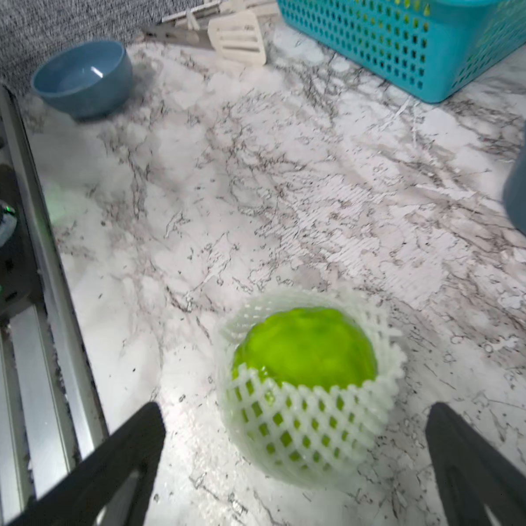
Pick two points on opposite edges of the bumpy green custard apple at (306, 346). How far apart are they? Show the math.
Physical span ≈ 6.3 cm
Opposite edges: (245, 338), (374, 356)
Span in pixels = √((374 - 245)² + (356 - 338)²) = 130 px
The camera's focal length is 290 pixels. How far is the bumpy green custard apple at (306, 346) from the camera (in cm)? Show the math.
Depth = focal length × physical span / span in pixels = 290 × 6.3 / 130 = 14.1 cm
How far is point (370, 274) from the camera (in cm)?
23.2
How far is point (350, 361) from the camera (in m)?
0.13
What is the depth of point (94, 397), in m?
0.21
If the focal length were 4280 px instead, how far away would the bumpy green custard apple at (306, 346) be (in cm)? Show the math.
Depth = focal length × physical span / span in pixels = 4280 × 6.3 / 130 = 207.4 cm
